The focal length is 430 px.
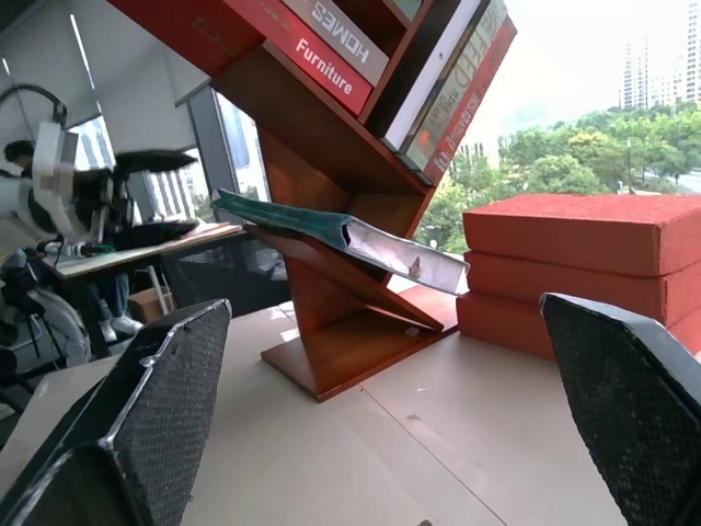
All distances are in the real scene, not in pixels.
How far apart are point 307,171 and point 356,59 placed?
197mm

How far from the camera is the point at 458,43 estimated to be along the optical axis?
419 millimetres

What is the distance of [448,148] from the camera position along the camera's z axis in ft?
1.450

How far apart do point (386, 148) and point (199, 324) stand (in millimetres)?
365

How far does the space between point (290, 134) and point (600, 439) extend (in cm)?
45.7

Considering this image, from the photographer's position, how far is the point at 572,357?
0.289 ft

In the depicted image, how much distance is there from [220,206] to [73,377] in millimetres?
383

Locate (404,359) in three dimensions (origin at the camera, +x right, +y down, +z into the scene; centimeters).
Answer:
(6.8, 11.0, 49.6)

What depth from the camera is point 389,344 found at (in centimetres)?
52.1

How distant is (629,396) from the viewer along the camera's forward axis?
2.72 inches

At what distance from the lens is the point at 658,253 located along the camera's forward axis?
320mm

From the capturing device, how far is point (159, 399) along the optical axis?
0.067 metres

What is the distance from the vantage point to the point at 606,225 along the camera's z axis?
0.345 metres

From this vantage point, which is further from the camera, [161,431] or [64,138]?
[64,138]

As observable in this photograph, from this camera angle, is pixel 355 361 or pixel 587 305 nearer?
pixel 587 305

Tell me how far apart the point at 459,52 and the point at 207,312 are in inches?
16.30

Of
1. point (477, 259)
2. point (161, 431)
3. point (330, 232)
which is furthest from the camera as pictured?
point (477, 259)

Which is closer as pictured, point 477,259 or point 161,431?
point 161,431

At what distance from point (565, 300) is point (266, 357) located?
49.4cm

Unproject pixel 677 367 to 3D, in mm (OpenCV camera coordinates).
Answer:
(49, 15, 63)

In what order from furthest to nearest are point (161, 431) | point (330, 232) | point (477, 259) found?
point (477, 259)
point (330, 232)
point (161, 431)

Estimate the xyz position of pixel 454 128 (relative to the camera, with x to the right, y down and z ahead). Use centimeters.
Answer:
(11.0, -13.7, 43.7)

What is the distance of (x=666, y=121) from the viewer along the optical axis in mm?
1073
